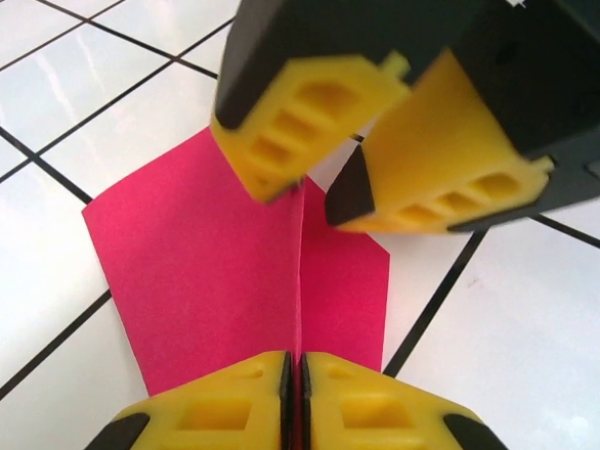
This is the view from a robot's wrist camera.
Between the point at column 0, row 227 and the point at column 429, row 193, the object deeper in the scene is the point at column 0, row 227.
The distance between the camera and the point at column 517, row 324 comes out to 13.3 cm.
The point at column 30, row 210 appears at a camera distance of 18.4 cm.
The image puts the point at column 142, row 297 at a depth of 15.0 cm.
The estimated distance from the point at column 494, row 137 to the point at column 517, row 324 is 7.7 cm.
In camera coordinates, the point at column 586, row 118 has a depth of 7.0 cm.
